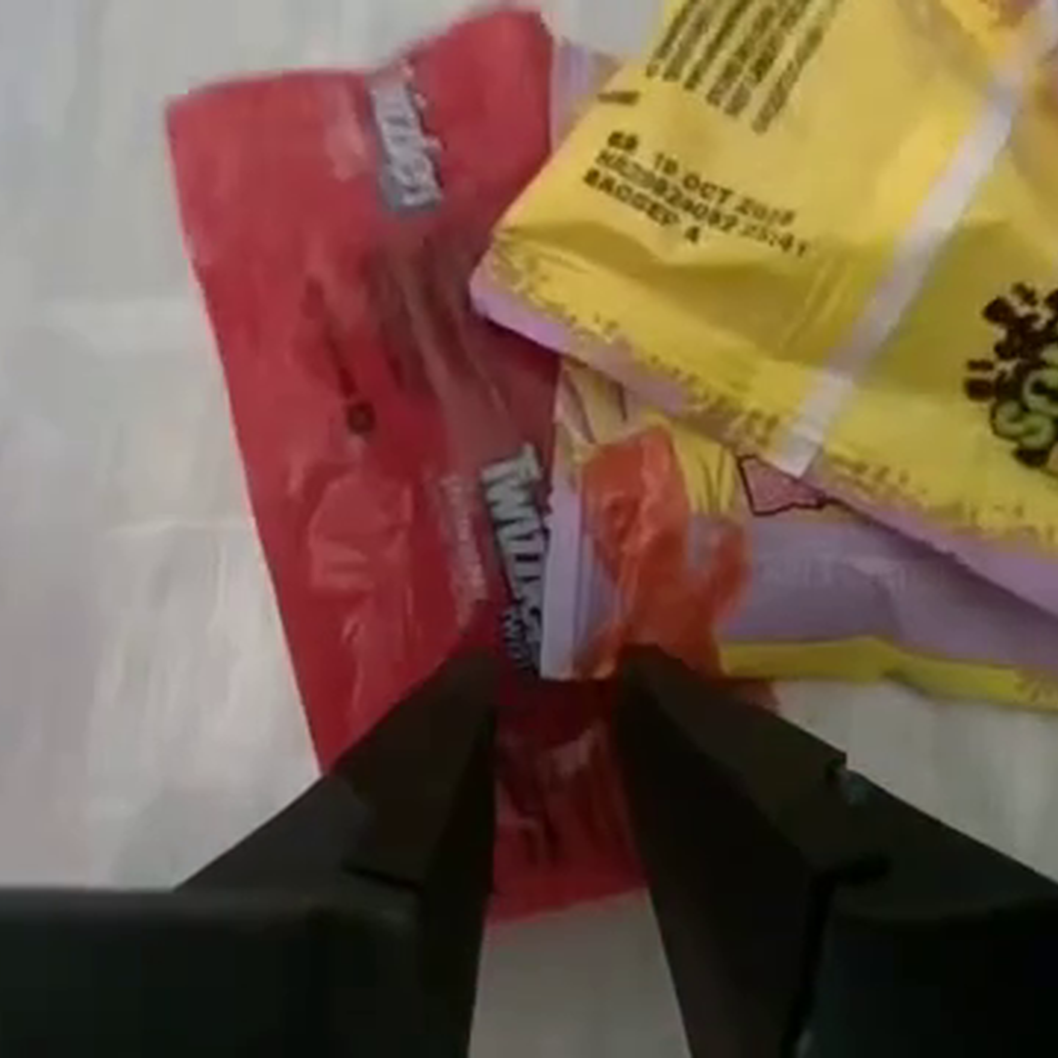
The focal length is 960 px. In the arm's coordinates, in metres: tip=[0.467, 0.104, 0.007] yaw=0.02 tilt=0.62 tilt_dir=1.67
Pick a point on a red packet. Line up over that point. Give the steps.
Red packet: at (383, 439)
Where the gripper would land: (566, 704)
Offset right in the picture ≈ -0.021 m
Offset up in the picture ≈ 0.032 m
Picture right, in the arm's axes = (cos(yaw), sin(yaw)) = (cos(0.02), sin(0.02)) = (1.000, 0.020)
Picture up, in the arm's axes = (-sin(yaw), cos(yaw)) = (-0.020, 1.000)
Move = offset right · picture right + offset up · picture up = -0.021 · (1.000, 0.020) + 0.032 · (-0.020, 1.000) = (-0.022, 0.032) m
Target = tip + move = (0.467, 0.104) + (-0.022, 0.032) = (0.445, 0.136) m
Distance to move = √((-0.022)² + 0.032²) = 0.039 m
Already lined up (within 0.02 m)? 0.039 ≥ 0.02, so no
